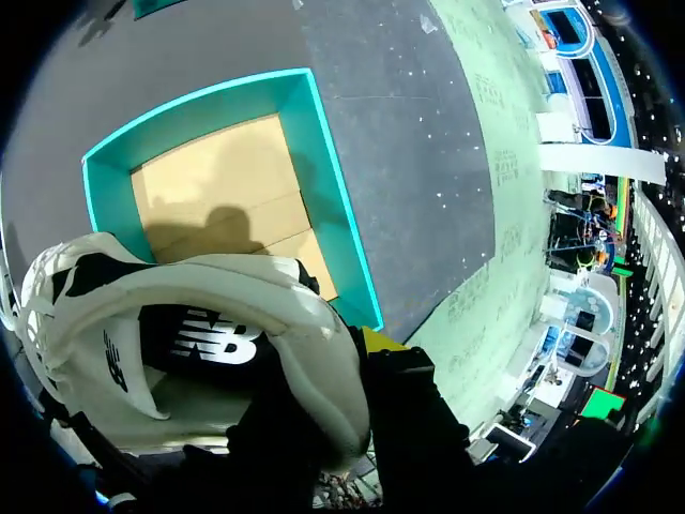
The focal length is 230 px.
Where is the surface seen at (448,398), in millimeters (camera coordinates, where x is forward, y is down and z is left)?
(2353, 2070, -1382)

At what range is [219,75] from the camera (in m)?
0.26

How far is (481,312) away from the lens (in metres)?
2.20

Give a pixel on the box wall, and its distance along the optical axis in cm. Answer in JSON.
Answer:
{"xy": [321, 161], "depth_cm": 26.3}

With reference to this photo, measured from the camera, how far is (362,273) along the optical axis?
11.44 inches

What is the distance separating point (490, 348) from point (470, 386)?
0.67 meters

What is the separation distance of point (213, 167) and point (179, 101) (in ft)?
0.48

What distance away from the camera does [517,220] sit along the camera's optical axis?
223.0cm

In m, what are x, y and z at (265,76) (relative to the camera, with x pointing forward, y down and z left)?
(0.188, -0.189, 0.091)

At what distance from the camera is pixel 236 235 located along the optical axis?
0.33m

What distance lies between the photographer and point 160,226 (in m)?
0.26

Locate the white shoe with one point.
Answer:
(214, 289)

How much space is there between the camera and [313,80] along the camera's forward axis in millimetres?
213

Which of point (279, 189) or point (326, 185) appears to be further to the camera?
point (279, 189)

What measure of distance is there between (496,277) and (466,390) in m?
1.84

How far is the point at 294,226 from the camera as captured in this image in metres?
0.37

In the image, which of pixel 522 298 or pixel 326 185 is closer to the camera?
pixel 326 185

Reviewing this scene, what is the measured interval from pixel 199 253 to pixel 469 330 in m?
2.60

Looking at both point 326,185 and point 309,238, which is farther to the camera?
point 309,238
